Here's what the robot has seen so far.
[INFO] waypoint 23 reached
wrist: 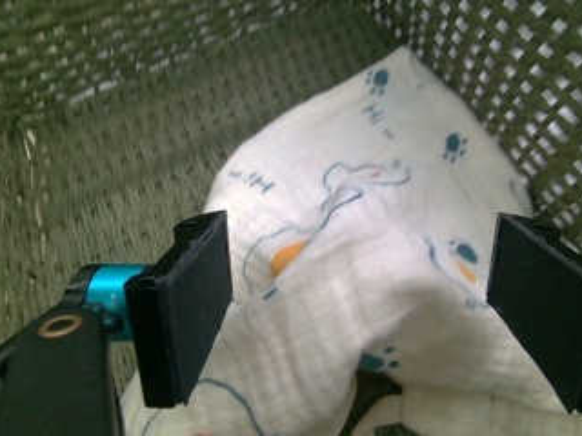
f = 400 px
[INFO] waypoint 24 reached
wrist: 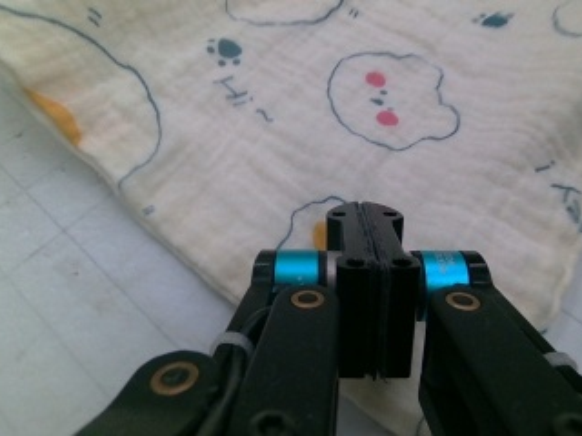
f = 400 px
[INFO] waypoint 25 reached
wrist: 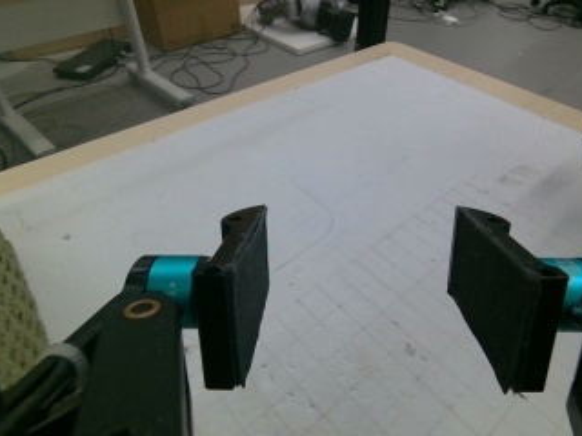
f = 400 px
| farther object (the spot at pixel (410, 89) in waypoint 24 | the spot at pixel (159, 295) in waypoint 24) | spot at pixel (410, 89) in waypoint 24 |
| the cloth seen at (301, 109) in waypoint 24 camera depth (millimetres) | 152 |
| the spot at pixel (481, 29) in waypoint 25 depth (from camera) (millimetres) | 2555 |
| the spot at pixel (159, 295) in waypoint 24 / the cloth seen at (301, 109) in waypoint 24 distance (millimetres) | 84 |
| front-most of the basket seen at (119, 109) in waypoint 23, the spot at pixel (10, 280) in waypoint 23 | spot at pixel (10, 280) in waypoint 23 |
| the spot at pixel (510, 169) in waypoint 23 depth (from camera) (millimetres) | 186 |
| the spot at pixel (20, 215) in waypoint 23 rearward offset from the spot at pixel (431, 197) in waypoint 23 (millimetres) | 42 |
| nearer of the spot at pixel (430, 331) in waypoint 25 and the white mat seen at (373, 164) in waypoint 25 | spot at pixel (430, 331) in waypoint 25 |
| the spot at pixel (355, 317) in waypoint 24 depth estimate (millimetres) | 76 |
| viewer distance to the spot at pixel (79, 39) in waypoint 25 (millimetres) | 2190 |
